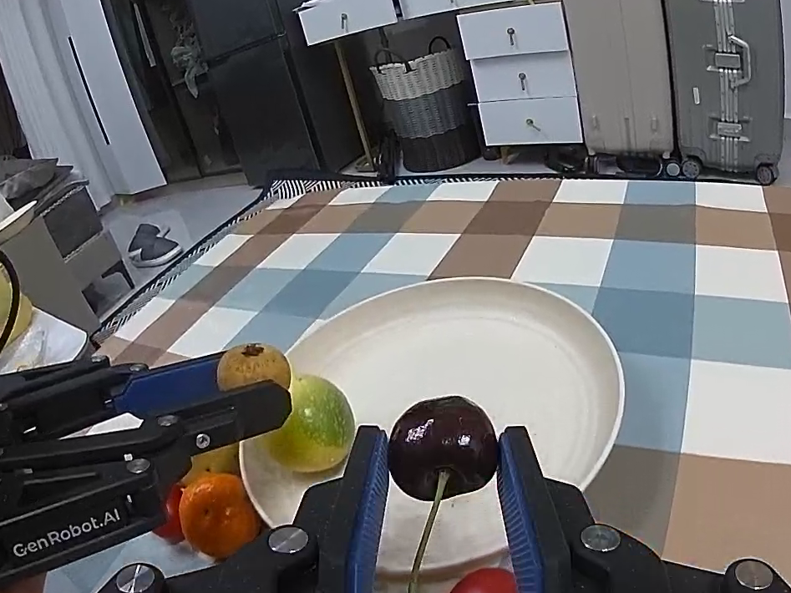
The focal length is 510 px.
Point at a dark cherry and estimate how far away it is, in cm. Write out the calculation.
Location: (437, 435)
Edges: (431, 399), (451, 496)
Span in pixels = √((451 - 431)² + (496 - 399)²) = 99 px
Physical span ≈ 2.4 cm
Depth = focal length × physical span / span in pixels = 510 × 2.4 / 99 = 12.4 cm
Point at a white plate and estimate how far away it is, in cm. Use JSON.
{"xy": [506, 345], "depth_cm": 29.7}
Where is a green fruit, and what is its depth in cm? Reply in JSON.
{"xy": [316, 435], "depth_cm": 23.0}
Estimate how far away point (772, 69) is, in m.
1.09
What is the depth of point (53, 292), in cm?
107.8
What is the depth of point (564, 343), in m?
0.28
